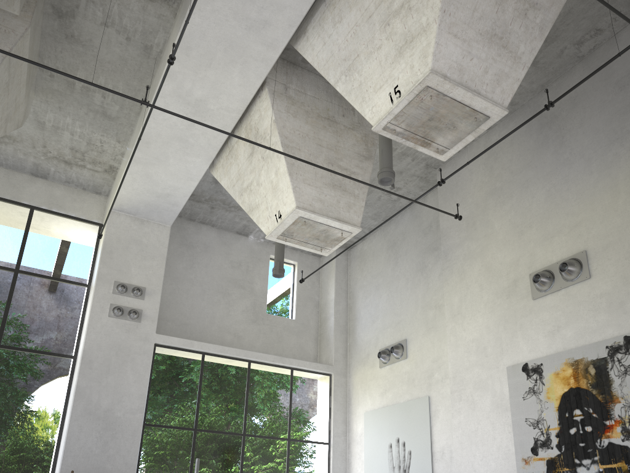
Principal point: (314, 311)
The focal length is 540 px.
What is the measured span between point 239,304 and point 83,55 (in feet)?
22.0

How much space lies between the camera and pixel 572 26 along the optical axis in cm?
828

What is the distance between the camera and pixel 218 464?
27307 millimetres

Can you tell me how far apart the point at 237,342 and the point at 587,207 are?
28.0ft

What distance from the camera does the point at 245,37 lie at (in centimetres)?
774

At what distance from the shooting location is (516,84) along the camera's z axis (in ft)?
20.6

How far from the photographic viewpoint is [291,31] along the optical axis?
25.0 feet

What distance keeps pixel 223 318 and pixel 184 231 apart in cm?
246

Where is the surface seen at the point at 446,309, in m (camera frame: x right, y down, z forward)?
(2.56, -0.04, 10.54)

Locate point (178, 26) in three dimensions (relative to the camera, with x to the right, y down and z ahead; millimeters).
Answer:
(-2008, -4175, 7925)

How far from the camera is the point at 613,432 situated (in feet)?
23.3

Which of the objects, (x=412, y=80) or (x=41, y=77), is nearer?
(x=412, y=80)

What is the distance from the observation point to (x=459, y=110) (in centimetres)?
631

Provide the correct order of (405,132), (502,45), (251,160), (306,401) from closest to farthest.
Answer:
(502,45) → (405,132) → (251,160) → (306,401)

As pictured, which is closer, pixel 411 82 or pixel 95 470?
pixel 411 82

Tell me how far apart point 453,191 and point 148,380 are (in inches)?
295

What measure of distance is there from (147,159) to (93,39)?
2283 mm

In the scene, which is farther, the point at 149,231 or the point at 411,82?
the point at 149,231

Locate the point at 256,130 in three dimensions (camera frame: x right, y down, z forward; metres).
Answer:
(-0.97, -3.03, 9.06)

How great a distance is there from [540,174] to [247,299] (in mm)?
7790

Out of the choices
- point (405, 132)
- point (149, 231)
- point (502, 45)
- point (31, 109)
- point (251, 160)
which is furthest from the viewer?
point (149, 231)

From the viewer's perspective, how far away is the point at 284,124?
8594 millimetres

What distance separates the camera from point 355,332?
14.2 metres
